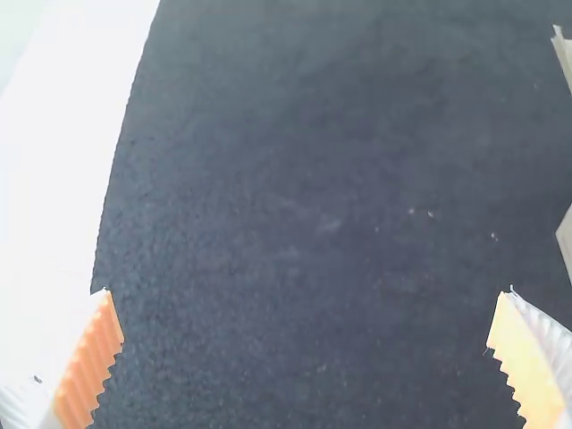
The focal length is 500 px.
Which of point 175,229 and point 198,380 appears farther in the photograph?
point 175,229

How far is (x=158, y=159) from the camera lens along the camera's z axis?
1.558 ft

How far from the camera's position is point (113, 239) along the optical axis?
42.5 centimetres

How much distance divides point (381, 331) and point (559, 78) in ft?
1.29

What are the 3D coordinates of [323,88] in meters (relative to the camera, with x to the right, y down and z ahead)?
(0.017, -0.144, 0.512)

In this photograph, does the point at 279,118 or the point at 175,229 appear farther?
the point at 279,118

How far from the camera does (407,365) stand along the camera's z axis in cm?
34.4

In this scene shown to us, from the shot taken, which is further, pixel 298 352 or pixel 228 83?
pixel 228 83

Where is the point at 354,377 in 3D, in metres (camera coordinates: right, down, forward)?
(0.033, 0.112, 0.343)

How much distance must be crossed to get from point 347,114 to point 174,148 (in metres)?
0.18

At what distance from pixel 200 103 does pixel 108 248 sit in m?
0.19

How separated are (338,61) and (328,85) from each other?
45mm

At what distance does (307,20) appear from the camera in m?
0.59

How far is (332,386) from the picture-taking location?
340 mm

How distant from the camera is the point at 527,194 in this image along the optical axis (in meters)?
0.42

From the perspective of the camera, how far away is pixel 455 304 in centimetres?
36.7

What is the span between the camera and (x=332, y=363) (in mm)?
350

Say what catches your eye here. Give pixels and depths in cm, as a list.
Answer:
- black mat (295, 179): 44.6 cm
